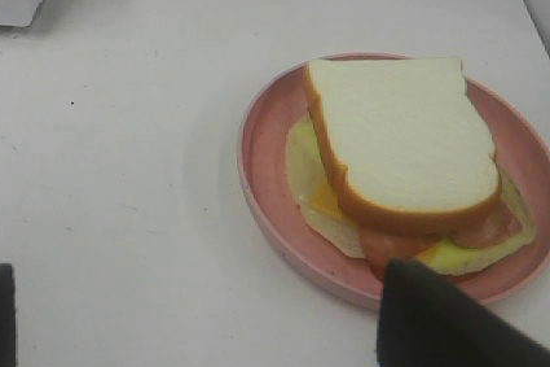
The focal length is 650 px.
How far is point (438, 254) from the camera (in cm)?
37.4
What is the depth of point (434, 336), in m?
0.098
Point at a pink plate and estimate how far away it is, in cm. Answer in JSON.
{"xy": [280, 105], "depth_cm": 47.1}
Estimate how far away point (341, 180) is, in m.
0.383
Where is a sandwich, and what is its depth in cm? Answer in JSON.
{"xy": [395, 175], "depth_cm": 38.1}
